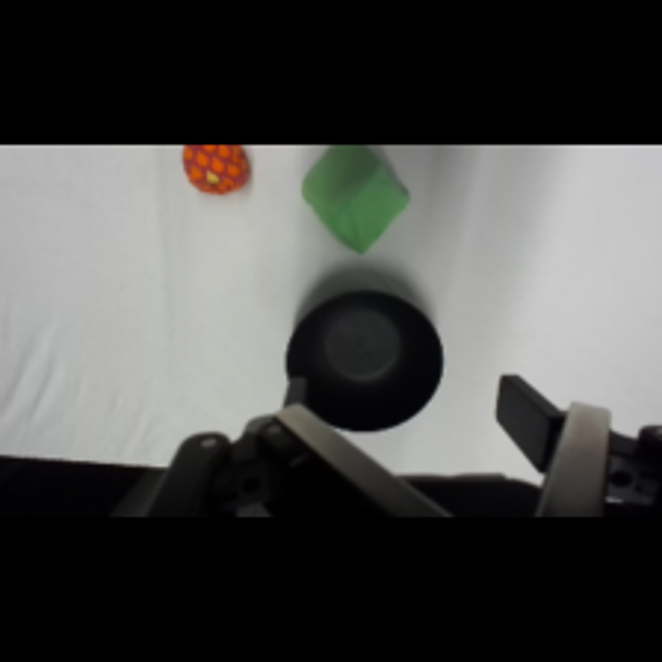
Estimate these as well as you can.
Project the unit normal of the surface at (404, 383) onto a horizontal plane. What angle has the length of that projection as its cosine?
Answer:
34 degrees
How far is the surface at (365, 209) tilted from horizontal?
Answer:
34 degrees
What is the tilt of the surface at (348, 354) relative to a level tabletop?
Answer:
3 degrees
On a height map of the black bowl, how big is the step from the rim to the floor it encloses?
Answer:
5.3 cm
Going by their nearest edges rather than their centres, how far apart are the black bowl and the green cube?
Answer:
4.3 cm
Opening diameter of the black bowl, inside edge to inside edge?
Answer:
16.2 cm
